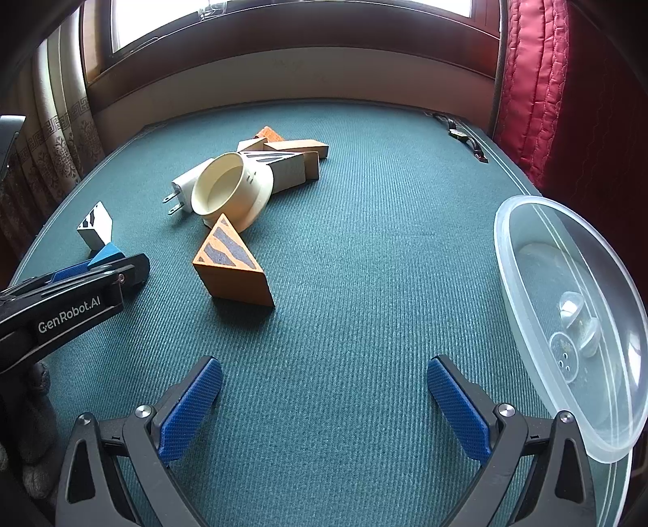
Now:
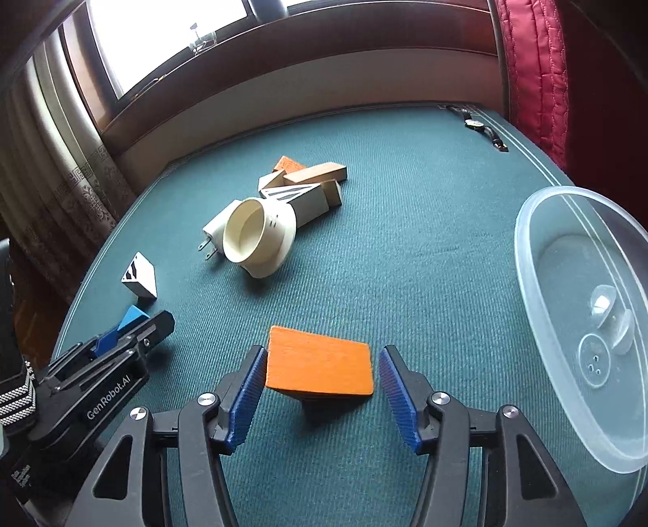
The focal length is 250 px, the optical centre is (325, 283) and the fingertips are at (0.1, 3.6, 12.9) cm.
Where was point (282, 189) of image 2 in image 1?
[262, 153]
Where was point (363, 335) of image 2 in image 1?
[332, 304]
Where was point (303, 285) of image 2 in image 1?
[270, 249]
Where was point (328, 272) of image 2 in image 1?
[299, 238]
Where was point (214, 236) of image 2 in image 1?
[182, 190]
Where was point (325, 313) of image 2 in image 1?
[292, 278]
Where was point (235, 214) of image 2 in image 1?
[211, 167]
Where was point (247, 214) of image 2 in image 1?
[223, 170]
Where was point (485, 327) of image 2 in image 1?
[459, 311]
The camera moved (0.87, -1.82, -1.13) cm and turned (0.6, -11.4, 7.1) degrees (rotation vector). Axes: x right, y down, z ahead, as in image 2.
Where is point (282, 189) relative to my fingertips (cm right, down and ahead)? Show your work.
In image 1: (262, 153)
Lens distortion: too large to triangulate
Depth by eye: about 19.3 cm
Right of the camera: about -3.6 cm
Down from the camera: about -7.7 cm
From the fingertips = (right, down, depth) - fingertips = (-3.6, -7.7, 19.3) - (0.1, 3.6, 12.9) = (-3.7, -11.3, 6.4) cm
Is that point where the fingertips would close? no
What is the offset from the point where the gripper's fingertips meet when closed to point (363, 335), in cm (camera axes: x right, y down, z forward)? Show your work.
In image 1: (332, 304)
Lens distortion: small
With the camera's turn undone = (332, 304) rotated by (-0.6, 11.4, -7.1) degrees = (385, 303)
Parallax in y = 303 - 335 = -32 px
Pixels from centre = 303 - 283 = 20 px
Depth = (focal length * move down - pixels from centre * move ahead) / parallax = (250 * (-1.82) - 20 * (-1.13)) / (-32) = (-455 - (-22.6)) / (-32) = -432.4 / (-32) = 13.5 cm
Right of the camera = (x - centre x) * depth / focal length = (363 - 325) * 13.5 / 250 = 2.1 cm
Down from the camera = (y - centre y) * depth / focal length = (335 - 283) * 13.5 / 250 = 2.8 cm
From the fingertips = (right, down, depth) - fingertips = (2.1, 2.8, 13.5) - (0.1, 3.6, 12.9) = (2.0, -0.8, 0.6) cm
Is that point where the fingertips would close? maybe
